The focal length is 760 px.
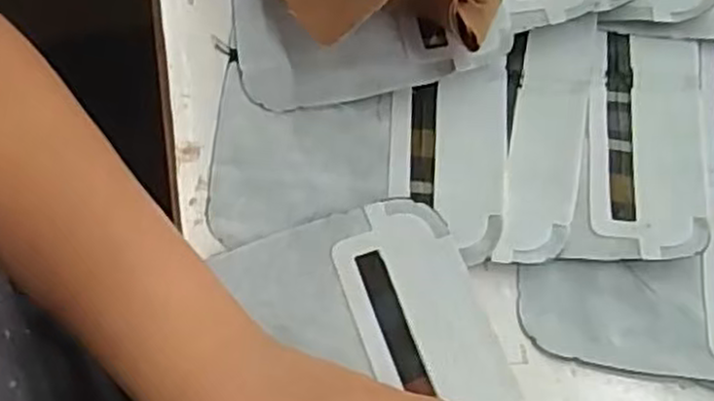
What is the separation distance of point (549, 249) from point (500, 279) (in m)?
0.025

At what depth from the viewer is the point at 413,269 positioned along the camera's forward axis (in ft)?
1.067

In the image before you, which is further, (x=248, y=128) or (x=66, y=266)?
(x=248, y=128)

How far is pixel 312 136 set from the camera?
0.346 metres

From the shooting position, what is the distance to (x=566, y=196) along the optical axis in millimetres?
339

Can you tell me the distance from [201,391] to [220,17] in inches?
7.36

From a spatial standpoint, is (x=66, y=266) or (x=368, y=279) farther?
(x=368, y=279)

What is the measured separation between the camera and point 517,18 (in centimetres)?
35.7

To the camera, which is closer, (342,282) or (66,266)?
(66,266)

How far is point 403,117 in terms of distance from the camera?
34.5cm

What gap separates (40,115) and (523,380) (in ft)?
0.726

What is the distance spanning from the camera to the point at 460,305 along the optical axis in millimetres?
323

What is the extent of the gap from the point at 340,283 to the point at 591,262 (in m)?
0.108

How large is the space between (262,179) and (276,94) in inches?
1.63

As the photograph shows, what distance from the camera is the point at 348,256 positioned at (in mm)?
325

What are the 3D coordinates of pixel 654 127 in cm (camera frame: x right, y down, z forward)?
(13.9, -3.4, 35.5)

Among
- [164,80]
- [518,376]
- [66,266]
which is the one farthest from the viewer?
[164,80]

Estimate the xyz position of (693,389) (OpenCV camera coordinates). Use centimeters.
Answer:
(13.6, 7.6, 31.7)

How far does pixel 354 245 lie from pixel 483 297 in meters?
0.059

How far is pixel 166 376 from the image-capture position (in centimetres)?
26.4

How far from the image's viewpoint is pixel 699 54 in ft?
1.198

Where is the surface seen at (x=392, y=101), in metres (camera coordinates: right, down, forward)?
(0.016, -0.046, 0.346)

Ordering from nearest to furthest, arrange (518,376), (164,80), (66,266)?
(66,266), (518,376), (164,80)
